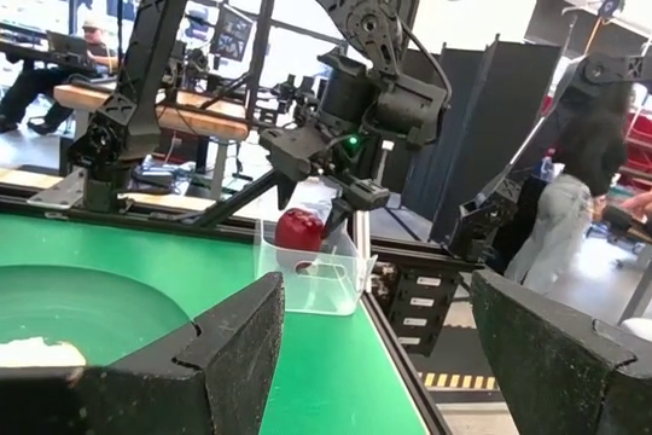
Is the tool tip closer to the tub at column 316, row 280 or the fruit?
Options: the tub | the fruit
the tub
